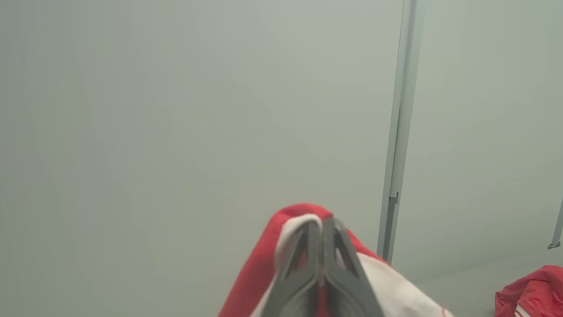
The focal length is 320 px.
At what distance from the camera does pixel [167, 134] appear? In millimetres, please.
655mm.
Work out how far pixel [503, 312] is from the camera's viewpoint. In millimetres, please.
472mm.
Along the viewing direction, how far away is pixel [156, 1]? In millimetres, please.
625mm.
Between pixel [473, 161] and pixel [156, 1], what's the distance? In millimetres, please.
965mm.
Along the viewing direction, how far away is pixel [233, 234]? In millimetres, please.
731mm.
